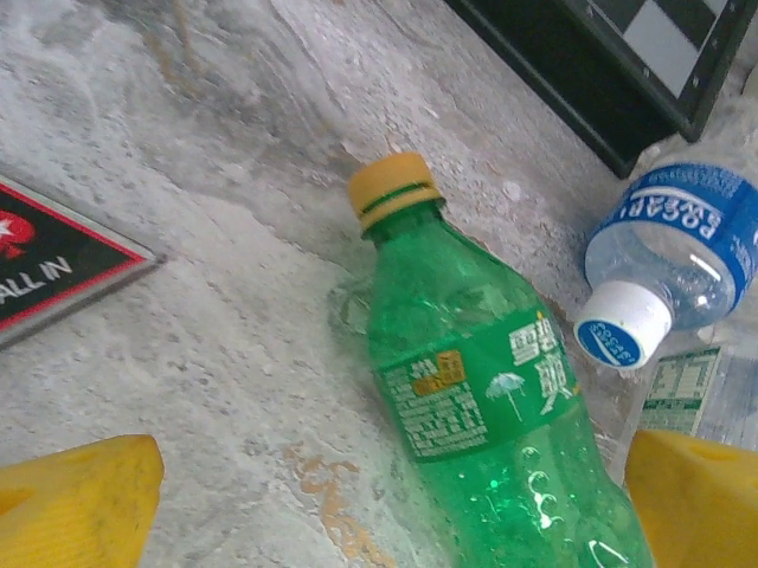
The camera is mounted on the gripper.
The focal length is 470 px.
**Question:** Turn this picture upside down. Is the black-and-red card near 47,255 then on the left or right of the green bottle near 474,391?
**Answer:** right

**Question:** If the gripper were directly over the black-and-red card near 47,255 but should be over the green bottle near 474,391, which way should it shift to correct the error, left or right?
**Answer:** right

